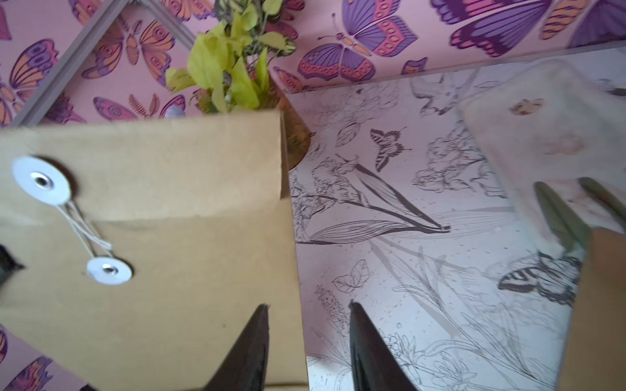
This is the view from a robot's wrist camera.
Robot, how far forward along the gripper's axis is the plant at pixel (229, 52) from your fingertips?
Approx. 38.8 centimetres.
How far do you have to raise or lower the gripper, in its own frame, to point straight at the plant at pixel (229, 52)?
The gripper's vertical error to the plant at pixel (229, 52), expressed in its own frame, is 12.0 centimetres up.
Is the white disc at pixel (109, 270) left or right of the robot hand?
left
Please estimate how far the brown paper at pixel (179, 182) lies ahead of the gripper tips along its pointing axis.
Estimated 3.2 centimetres.
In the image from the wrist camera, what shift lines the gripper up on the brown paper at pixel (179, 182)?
6.2 centimetres left and 4.5 centimetres up in the gripper's frame.
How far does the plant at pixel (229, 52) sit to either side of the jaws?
It's 14.3 centimetres left.
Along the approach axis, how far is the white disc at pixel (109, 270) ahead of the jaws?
Looks like 3.9 centimetres.
